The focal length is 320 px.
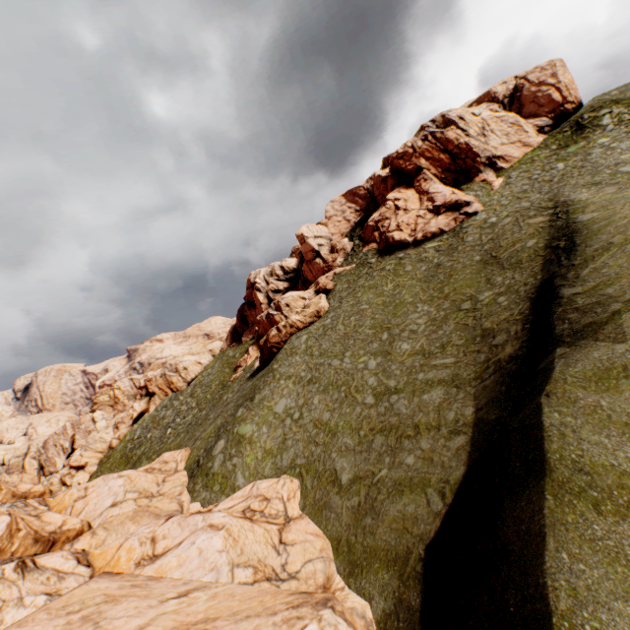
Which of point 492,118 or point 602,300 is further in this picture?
point 492,118

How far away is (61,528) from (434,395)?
2243cm

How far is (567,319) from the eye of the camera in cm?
1348

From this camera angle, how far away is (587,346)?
36.8ft

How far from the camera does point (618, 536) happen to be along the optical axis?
6852 mm

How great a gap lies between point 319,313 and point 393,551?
2662 centimetres

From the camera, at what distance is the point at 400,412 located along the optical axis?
20.0 metres

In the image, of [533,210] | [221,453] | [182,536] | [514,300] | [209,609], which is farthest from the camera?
[533,210]

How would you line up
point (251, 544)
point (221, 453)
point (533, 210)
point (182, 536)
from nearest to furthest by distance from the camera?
point (251, 544) → point (182, 536) → point (221, 453) → point (533, 210)

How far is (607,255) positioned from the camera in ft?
50.0

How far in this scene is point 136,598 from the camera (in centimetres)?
1045

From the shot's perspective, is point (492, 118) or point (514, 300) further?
point (492, 118)

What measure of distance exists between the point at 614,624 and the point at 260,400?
26.1 metres

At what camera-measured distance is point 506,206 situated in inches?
1300

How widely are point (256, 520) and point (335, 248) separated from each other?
39865mm

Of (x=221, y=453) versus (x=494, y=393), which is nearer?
(x=494, y=393)

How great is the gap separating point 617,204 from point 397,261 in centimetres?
2006

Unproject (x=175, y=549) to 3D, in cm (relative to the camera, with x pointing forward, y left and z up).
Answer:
(1483, 656, -1105)

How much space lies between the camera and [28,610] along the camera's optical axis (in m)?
12.2

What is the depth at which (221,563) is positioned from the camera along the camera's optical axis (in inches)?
542

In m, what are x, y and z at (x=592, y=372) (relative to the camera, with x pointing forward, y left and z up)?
(10.02, -8.81, -1.83)

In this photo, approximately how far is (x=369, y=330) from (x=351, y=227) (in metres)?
27.6

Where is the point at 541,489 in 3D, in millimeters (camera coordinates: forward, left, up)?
(8203, -5909, -4550)
